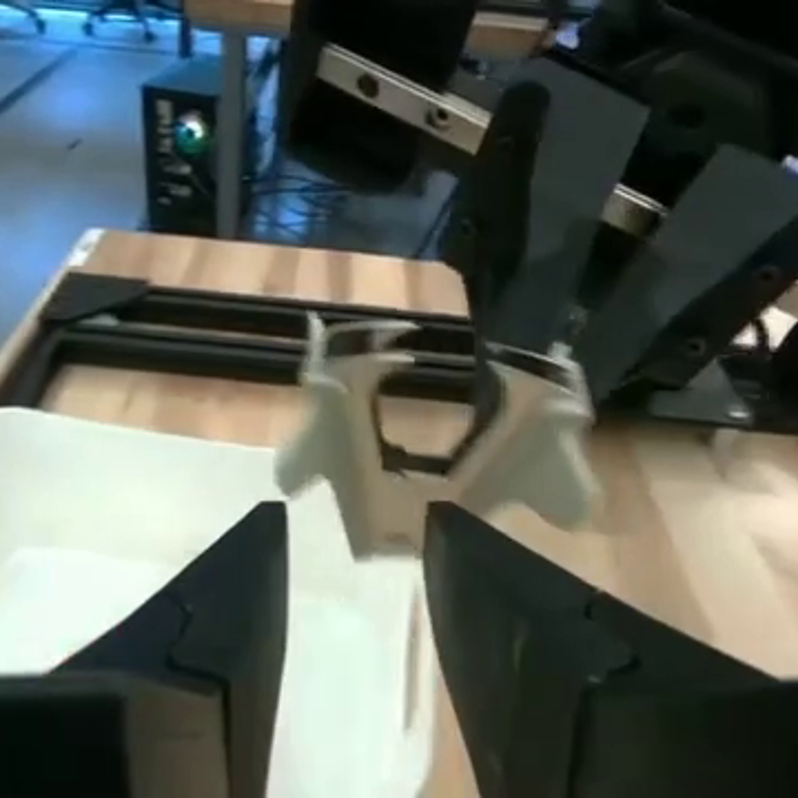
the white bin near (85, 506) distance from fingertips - 0.229 m
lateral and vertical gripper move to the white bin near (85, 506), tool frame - left: 0.102 m / down: 0.093 m
